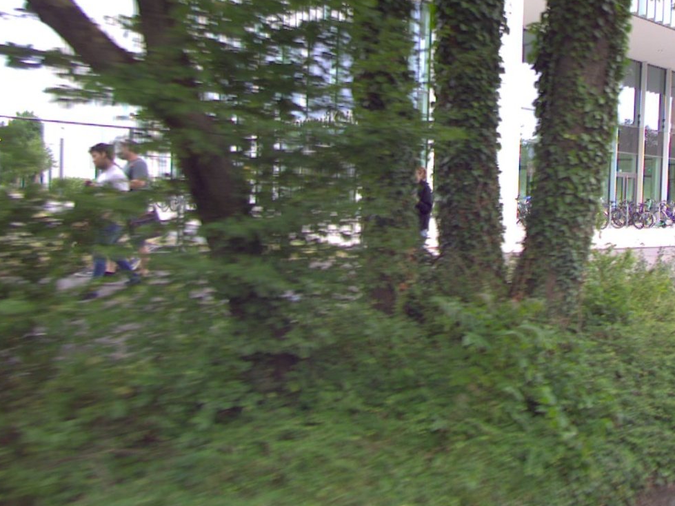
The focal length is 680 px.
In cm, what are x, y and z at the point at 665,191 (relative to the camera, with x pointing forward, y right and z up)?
(3463, 1743, 315)

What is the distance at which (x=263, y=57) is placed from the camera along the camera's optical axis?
3846 mm

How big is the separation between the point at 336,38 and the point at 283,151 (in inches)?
23.1

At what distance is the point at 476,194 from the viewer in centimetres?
513

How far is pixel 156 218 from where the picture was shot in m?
3.54

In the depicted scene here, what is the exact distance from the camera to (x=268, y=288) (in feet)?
12.3

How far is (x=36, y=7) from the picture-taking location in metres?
2.64

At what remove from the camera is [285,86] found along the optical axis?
3.46 m

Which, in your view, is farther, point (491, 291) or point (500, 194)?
point (500, 194)

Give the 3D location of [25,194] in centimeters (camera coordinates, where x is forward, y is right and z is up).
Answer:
(342, -146, 27)

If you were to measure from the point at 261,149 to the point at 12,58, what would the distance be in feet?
3.44

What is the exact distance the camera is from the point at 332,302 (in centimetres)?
527

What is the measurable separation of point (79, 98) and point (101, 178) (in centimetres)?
125

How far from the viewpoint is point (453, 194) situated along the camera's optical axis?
5176 mm

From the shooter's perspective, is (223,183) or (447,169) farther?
(447,169)

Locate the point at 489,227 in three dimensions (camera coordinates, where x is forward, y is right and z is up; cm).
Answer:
(516, 118, 19)

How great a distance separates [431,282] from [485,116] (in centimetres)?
133

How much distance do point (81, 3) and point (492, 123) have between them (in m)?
3.35

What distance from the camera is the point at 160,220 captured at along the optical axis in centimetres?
327

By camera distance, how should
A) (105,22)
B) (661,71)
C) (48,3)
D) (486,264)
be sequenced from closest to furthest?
1. (48,3)
2. (105,22)
3. (486,264)
4. (661,71)

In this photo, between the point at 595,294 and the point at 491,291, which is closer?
the point at 491,291

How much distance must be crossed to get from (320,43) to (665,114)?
3604cm

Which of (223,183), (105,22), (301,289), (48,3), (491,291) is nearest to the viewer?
(48,3)
